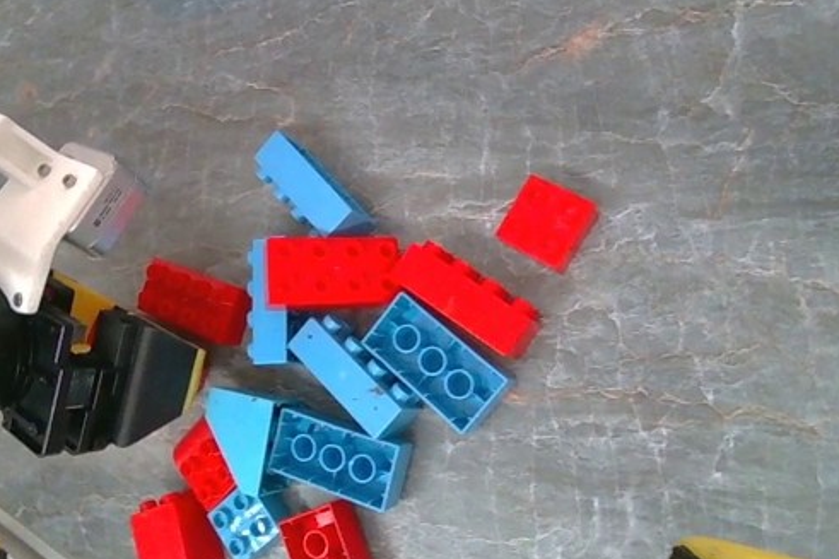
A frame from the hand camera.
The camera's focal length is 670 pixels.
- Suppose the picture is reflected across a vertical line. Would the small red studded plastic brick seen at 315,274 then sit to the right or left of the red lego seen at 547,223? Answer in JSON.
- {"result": "right"}
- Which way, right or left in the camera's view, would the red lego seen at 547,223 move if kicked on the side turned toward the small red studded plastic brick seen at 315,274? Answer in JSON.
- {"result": "right"}
